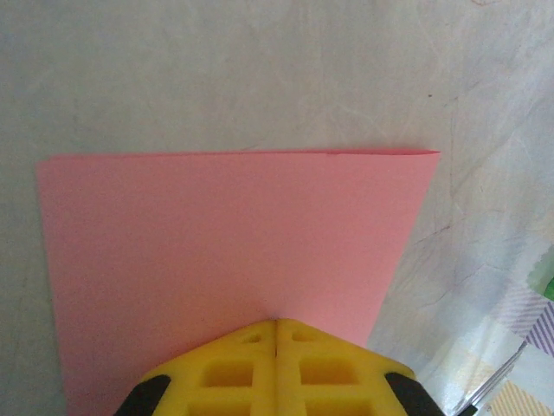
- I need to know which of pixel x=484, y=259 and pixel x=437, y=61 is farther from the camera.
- Pixel x=484, y=259.
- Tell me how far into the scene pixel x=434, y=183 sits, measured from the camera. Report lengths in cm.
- Approximately 11.4 cm.
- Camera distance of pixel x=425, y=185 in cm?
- Approximately 10.9 cm.
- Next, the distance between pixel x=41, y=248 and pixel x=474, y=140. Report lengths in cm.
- Approximately 13.0 cm.
